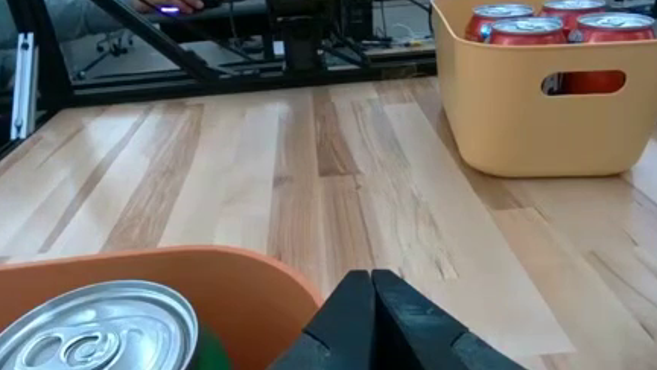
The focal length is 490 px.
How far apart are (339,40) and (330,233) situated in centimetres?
43.5

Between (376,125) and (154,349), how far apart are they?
47.8 cm

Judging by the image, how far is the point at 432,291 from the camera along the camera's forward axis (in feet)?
1.05

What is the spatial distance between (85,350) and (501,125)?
368 millimetres

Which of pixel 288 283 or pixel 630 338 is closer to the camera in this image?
pixel 288 283

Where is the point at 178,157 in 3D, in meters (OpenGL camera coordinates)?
(-0.163, 0.029, -0.534)

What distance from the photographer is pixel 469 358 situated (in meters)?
0.07

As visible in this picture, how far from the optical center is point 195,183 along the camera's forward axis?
476mm

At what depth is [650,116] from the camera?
395 mm

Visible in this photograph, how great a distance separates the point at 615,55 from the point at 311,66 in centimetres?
43.2

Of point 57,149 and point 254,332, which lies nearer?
point 254,332

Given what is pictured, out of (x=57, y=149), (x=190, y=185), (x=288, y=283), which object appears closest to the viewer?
(x=288, y=283)

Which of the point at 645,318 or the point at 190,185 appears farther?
the point at 190,185

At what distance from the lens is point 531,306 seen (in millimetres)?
302

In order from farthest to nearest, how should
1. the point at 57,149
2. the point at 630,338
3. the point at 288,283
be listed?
the point at 57,149, the point at 630,338, the point at 288,283

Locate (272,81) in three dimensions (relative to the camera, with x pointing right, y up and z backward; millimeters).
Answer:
(-81, 149, -718)

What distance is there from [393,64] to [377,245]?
433mm

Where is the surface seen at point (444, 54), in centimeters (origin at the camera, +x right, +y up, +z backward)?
(10.8, 12.1, -46.6)

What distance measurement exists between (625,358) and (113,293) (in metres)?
0.26

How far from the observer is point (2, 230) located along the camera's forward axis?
42.0cm

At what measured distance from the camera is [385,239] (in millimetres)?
373

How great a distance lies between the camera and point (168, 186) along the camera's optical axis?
47.3 cm

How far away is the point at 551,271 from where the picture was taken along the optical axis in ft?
1.08
